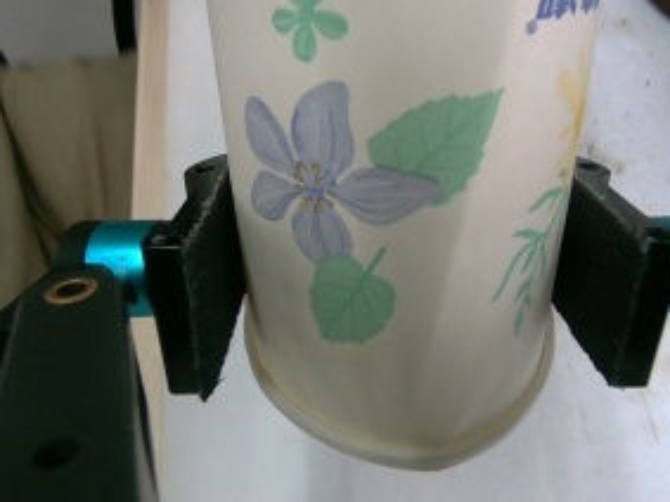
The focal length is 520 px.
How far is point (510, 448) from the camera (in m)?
0.170
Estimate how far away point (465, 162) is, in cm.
6.8
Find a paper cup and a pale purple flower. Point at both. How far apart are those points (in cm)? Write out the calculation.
Paper cup: at (403, 41), depth ≈ 6.1 cm
Pale purple flower: at (379, 192), depth ≈ 7.1 cm
Offset across the image ≈ 1.8 cm
Depth offset = 7.1 − 6.1 = 1.0 cm
Total distance = √(offset across the image² + depth offset²) = √(1.8² + 1.0²) = 2.1 cm
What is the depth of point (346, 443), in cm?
9.3
